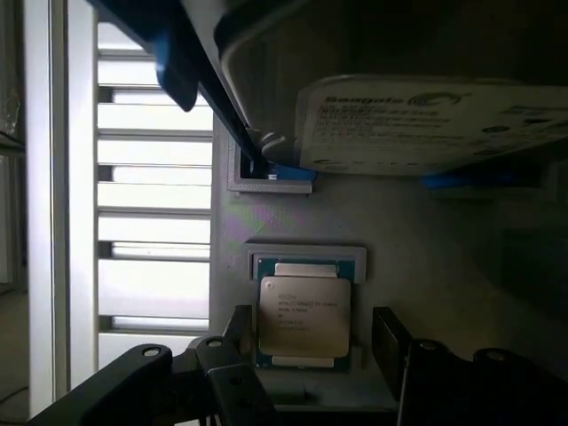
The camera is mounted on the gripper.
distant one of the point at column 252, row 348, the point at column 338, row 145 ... The point at column 252, row 348.
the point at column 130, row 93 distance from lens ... 7.1 inches.
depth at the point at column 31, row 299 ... 7.2 inches.
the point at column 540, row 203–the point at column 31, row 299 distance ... 10.4 inches.
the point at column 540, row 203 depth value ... 6.6 inches.
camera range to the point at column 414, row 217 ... 6.7 inches.
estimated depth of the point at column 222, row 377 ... 3.2 inches.
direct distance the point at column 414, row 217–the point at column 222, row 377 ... 4.9 inches.
